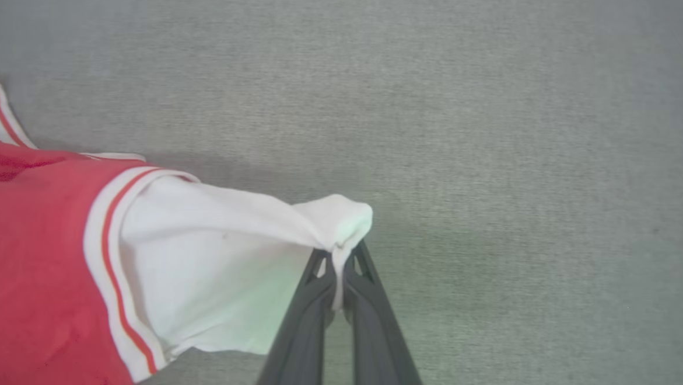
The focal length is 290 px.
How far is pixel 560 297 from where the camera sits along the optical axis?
0.16m

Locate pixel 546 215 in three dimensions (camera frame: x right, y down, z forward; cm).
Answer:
(12.2, 1.4, 17.3)

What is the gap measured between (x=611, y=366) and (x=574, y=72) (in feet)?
0.62

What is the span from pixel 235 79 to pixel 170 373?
0.18 m

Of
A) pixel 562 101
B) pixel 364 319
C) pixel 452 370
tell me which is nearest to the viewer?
pixel 364 319

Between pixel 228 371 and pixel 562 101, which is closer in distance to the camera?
pixel 228 371

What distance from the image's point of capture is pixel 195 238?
0.12m

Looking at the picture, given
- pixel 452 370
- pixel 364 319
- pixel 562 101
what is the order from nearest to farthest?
pixel 364 319
pixel 452 370
pixel 562 101

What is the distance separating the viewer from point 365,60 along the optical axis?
0.20 m

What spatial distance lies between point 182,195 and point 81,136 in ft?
0.42

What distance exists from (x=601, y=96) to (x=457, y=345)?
0.20 meters

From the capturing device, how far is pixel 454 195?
17.4cm

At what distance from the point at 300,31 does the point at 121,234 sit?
170mm

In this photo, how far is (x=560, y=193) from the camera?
0.18 metres

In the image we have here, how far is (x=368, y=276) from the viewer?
0.08m

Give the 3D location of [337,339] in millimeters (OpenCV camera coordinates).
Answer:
(-2, 78, 154)

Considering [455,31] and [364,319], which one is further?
[455,31]

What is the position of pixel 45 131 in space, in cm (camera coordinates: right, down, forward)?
(-20.0, -4.1, 18.0)

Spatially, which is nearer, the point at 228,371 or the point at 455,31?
the point at 228,371

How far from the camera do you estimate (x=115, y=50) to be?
197 mm

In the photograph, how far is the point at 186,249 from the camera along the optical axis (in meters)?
0.12

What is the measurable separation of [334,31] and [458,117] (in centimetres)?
10.5

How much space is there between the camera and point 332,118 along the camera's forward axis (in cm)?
18.4
